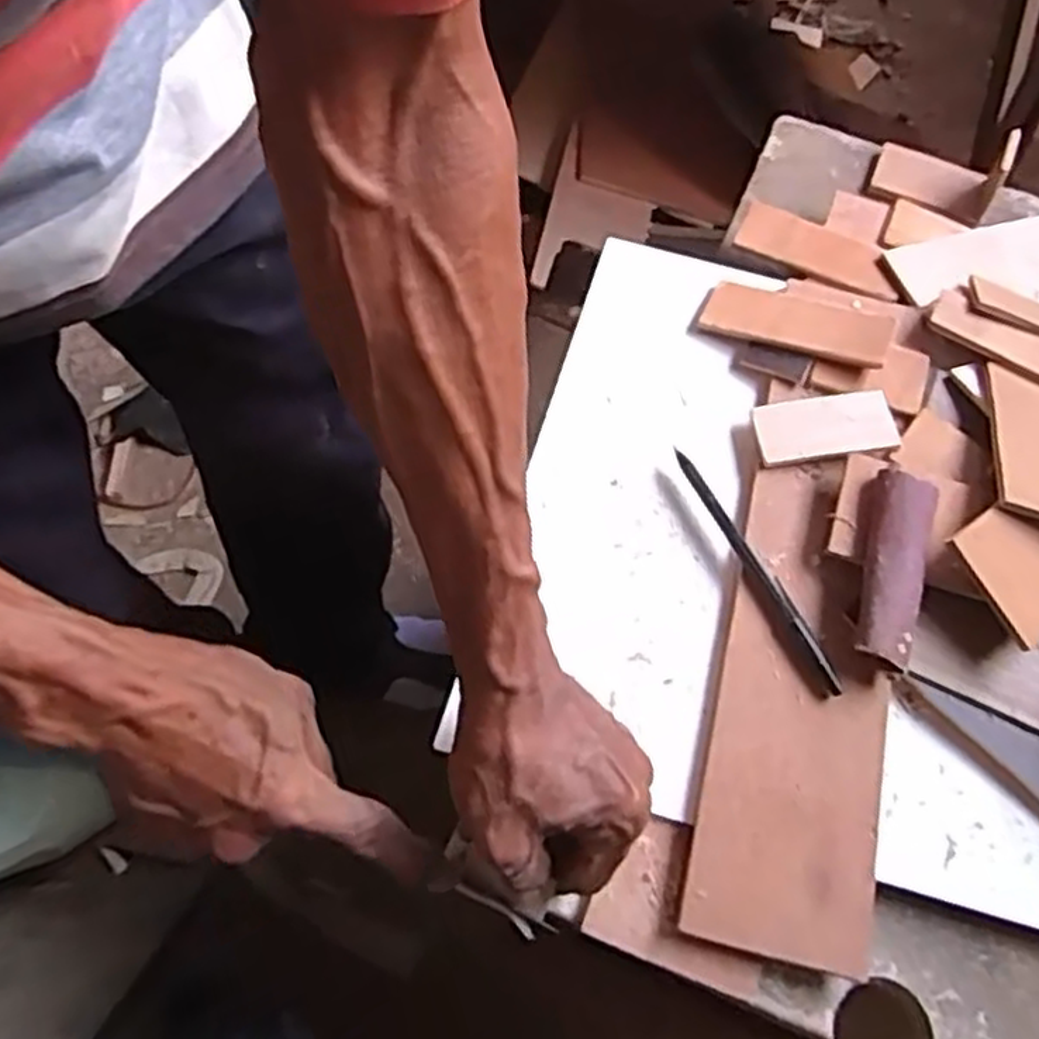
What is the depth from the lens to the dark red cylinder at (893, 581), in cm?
48.5
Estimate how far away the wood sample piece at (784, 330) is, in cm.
57.7
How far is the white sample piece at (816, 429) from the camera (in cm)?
53.7
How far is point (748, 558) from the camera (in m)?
0.49
